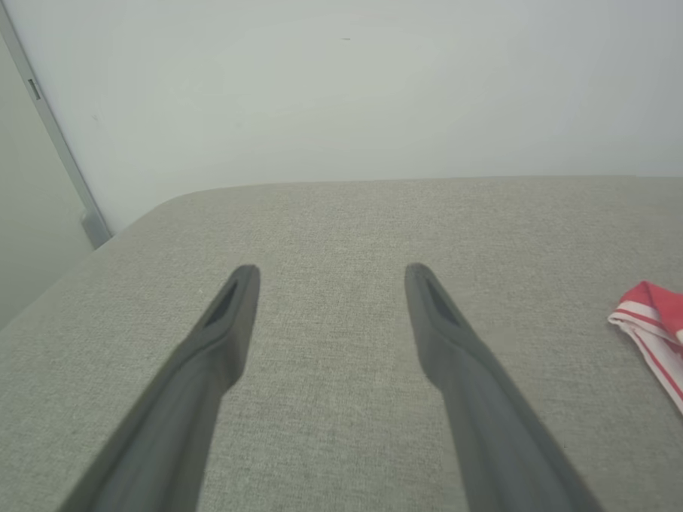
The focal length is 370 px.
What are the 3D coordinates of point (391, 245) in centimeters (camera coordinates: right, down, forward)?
(4.7, -1.0, 33.8)

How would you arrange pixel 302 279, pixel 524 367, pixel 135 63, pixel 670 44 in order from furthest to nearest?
pixel 135 63 > pixel 670 44 > pixel 302 279 > pixel 524 367

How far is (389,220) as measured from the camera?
1.244 feet

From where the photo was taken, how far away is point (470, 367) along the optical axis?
0.070 meters

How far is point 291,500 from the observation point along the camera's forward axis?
0.181 metres

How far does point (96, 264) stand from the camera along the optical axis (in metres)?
0.402

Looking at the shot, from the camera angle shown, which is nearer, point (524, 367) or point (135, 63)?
point (524, 367)

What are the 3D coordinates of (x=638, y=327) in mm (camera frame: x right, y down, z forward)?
(185, 45, 221)

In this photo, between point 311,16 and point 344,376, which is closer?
point 344,376

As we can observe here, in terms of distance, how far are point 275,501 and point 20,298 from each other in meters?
0.781

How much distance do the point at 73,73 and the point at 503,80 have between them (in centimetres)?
78.4

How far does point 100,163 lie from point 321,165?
50.1 centimetres

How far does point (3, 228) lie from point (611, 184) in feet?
3.165

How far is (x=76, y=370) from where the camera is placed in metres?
0.264

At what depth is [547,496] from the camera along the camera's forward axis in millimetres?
51

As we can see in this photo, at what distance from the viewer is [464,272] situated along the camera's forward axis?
29.1 cm

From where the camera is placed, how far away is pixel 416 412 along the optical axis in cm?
20.5

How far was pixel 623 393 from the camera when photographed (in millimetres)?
196

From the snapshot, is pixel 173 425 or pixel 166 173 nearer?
pixel 173 425

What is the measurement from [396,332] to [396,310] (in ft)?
0.068

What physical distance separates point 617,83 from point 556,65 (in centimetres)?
9.8

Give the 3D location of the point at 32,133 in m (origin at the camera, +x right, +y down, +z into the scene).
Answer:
(-0.608, -0.241, 0.705)

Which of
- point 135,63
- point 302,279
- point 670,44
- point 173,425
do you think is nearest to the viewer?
point 173,425
